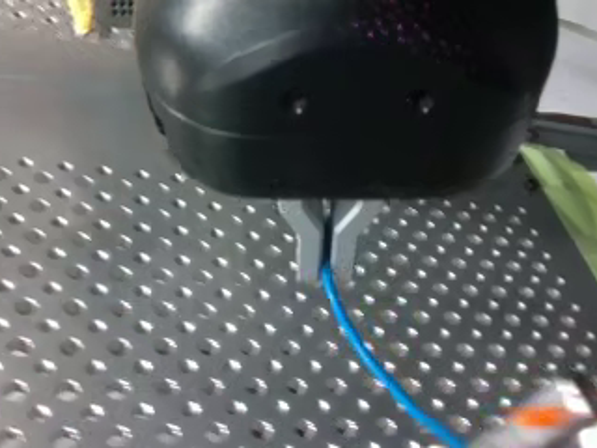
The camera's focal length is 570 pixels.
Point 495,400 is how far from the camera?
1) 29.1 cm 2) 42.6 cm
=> 1)
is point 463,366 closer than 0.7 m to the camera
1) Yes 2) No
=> 1)
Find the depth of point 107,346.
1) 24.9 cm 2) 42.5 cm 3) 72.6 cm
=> 1)
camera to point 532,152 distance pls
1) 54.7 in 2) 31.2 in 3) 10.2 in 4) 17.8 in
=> 4)
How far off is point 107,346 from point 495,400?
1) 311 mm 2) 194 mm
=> 2)
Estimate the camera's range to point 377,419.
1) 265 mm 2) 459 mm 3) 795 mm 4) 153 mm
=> 1)
